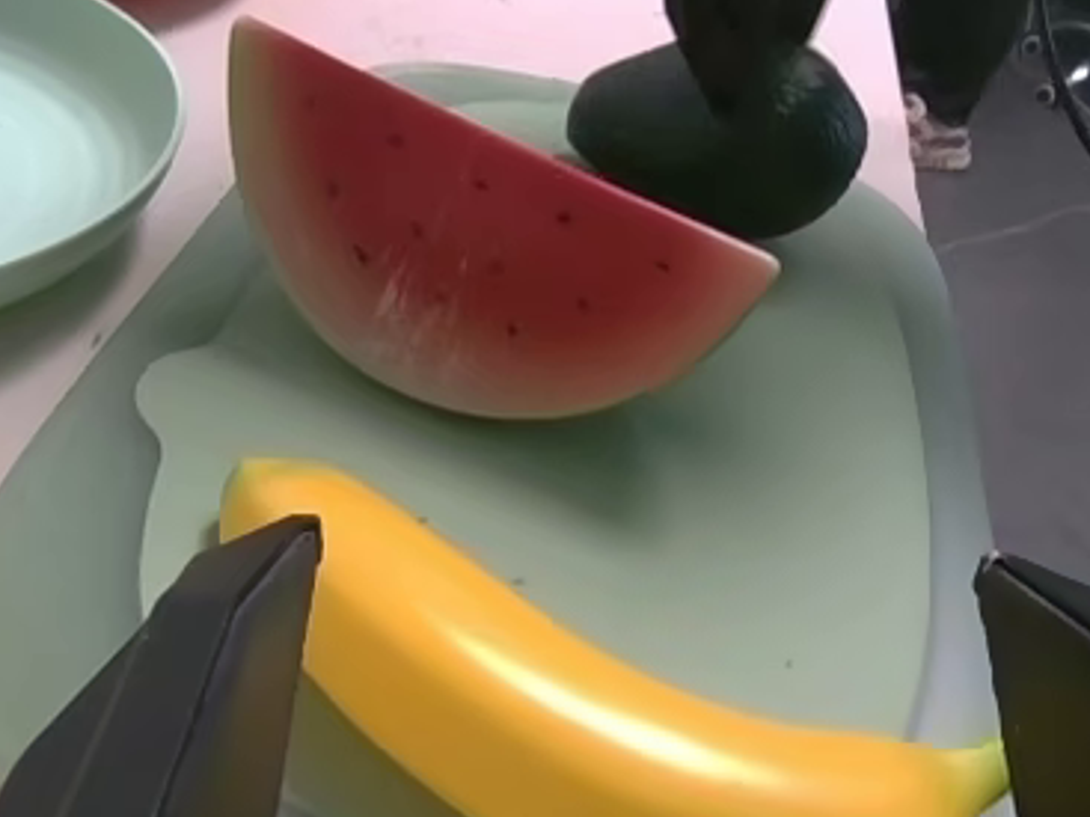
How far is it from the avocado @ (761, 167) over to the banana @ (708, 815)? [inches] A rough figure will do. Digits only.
9
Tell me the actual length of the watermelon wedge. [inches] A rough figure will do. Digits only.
5
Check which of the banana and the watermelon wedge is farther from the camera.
watermelon wedge
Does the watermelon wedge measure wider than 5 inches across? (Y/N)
N
